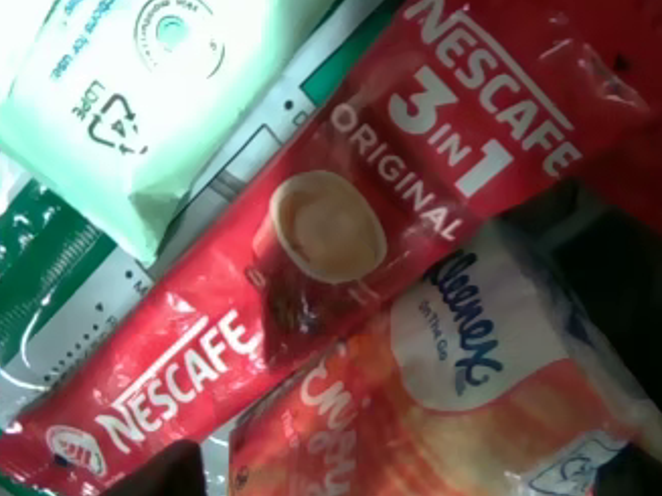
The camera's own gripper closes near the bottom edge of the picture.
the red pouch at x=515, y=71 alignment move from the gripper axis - 0.6 inches right, 2.2 inches up
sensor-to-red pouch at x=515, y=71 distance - 3.3 inches
